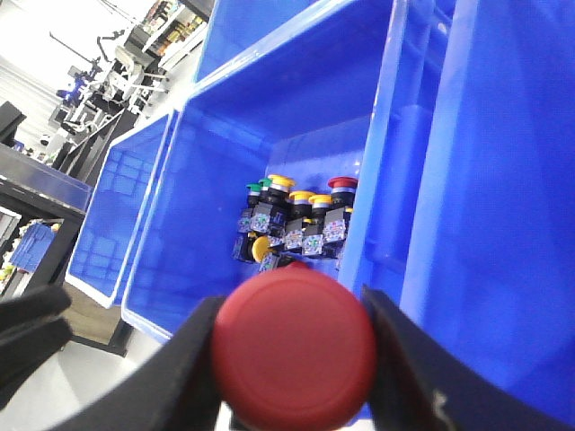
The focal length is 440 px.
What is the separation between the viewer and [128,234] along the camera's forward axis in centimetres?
104.7

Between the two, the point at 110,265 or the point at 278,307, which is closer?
the point at 278,307

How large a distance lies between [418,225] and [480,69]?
0.318 ft

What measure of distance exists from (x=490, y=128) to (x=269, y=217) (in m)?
0.347

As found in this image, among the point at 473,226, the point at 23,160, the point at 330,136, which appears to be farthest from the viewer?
the point at 23,160

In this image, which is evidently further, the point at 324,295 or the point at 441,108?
the point at 441,108

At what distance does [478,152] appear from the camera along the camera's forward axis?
0.809 ft

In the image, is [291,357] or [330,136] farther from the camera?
[330,136]

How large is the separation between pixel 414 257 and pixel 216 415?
157 millimetres

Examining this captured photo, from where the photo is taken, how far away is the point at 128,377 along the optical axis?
0.255 ft

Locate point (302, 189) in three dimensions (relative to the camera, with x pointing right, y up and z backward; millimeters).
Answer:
(25, 23, -616)

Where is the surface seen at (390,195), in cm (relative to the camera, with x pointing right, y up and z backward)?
(6.7, 0.6, -27.9)

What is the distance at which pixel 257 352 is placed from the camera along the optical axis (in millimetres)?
96

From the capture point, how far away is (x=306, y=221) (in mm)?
554

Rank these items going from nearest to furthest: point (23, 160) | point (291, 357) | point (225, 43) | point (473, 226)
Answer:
1. point (291, 357)
2. point (473, 226)
3. point (225, 43)
4. point (23, 160)

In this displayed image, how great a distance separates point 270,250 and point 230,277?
0.107 m

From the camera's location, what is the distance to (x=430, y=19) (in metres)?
0.321

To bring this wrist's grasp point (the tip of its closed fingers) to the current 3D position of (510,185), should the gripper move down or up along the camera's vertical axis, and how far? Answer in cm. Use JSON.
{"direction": "up", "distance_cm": 4.4}

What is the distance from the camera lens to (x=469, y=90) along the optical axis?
245mm

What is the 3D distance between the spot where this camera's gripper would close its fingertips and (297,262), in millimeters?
433

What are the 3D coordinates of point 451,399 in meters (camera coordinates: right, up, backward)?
(0.025, -0.029, -0.067)

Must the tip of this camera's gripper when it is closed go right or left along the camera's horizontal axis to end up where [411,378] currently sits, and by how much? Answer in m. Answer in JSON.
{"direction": "right", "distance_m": 0.018}

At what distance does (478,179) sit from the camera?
245mm

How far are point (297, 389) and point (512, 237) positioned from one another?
8.43 inches

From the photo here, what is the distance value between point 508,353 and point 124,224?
939mm

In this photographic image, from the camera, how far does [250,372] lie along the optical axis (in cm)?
9.4

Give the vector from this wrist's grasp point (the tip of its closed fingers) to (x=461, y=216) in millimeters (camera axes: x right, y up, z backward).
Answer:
(91, 26, -119)
